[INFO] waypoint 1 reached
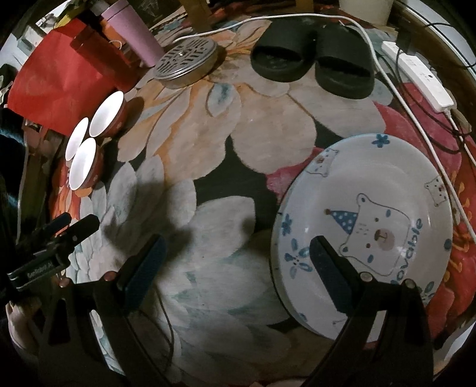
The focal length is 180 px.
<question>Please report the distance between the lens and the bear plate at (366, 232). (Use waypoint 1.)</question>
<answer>0.134 m</answer>
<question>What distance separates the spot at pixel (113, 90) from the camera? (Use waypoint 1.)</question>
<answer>0.381 m</answer>
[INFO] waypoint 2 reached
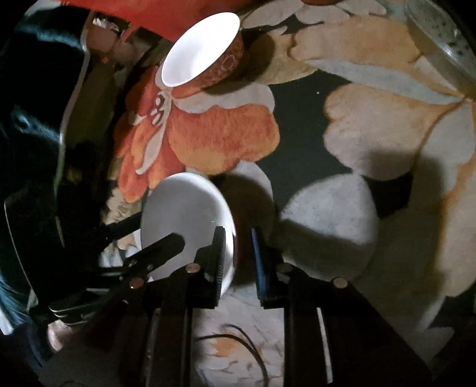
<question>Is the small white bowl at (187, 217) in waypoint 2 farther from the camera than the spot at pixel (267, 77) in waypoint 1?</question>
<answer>nope</answer>
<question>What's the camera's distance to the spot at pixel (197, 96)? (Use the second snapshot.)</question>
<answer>0.228 m</answer>
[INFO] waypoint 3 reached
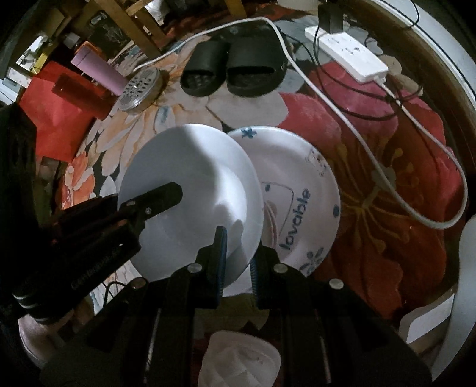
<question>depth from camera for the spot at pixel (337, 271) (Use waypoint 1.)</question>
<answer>0.073 m</answer>
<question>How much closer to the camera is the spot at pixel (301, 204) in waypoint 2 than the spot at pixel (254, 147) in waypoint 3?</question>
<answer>0.068 m</answer>
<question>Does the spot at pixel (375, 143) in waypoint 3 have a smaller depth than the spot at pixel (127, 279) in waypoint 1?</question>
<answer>nope</answer>
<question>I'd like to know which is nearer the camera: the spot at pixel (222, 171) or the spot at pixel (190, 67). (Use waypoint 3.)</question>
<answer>the spot at pixel (222, 171)</answer>
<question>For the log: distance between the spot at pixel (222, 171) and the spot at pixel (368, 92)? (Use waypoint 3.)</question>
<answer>0.299 m</answer>
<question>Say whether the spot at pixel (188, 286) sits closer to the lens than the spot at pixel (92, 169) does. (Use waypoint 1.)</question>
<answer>yep</answer>
